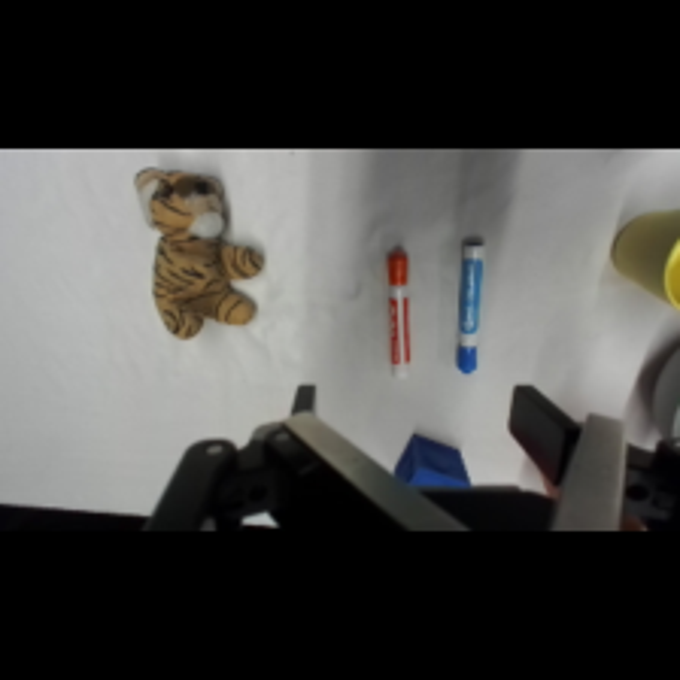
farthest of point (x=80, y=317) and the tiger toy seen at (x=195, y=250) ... point (x=80, y=317)
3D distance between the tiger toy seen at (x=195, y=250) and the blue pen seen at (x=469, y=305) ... 25.3 centimeters
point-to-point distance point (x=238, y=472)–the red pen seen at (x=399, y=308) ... 27.3 centimeters
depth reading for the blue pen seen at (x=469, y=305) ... 34.4 centimeters
